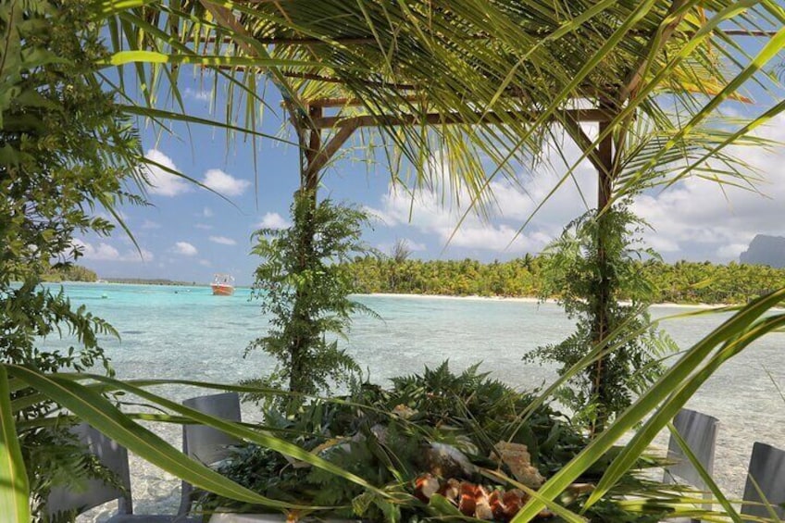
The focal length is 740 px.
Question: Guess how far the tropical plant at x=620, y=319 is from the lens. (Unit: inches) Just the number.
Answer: 180

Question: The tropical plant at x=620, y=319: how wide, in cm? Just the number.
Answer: 80

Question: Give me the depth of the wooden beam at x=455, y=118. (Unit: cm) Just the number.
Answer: 391

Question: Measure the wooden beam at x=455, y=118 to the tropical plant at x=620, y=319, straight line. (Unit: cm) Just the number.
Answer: 168

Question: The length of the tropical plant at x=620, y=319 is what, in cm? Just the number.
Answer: 132

